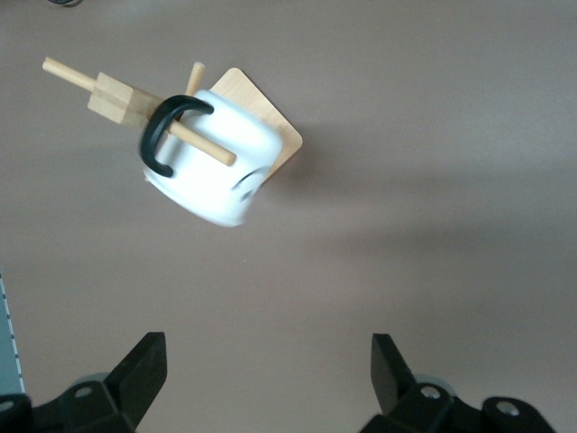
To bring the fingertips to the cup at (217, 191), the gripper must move five centimetres to the left, seven centimetres up and twelve centimetres forward.
